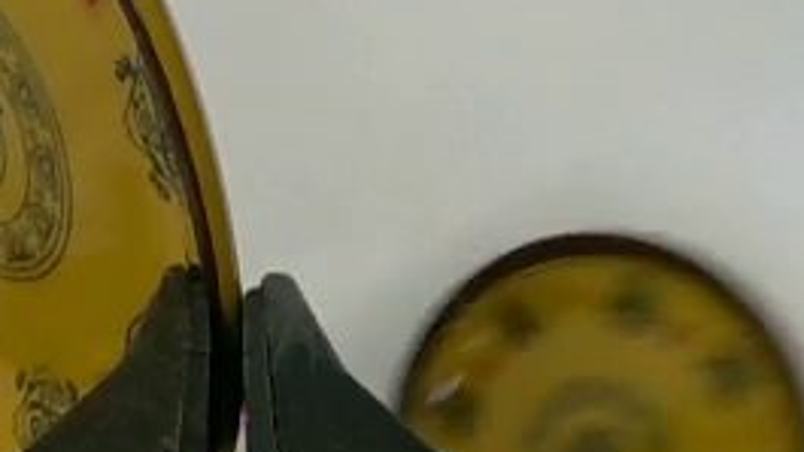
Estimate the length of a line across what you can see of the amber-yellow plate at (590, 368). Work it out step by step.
Real span ≈ 13.5 cm
Opposite edges: (411, 367), (790, 367)
Span in pixels = 790 - 411 = 379 px
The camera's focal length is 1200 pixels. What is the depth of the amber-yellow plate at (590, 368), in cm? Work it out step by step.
Distance = focal length · real span / span in pixels = 1200 · 13.5 / 379 = 42.7 cm
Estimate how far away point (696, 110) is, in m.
0.43
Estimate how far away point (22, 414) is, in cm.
20.8
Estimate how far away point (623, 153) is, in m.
0.44
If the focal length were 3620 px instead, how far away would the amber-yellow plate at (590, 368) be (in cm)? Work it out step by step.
Distance = focal length · real span / span in pixels = 3620 · 13.5 / 379 = 128.9 cm
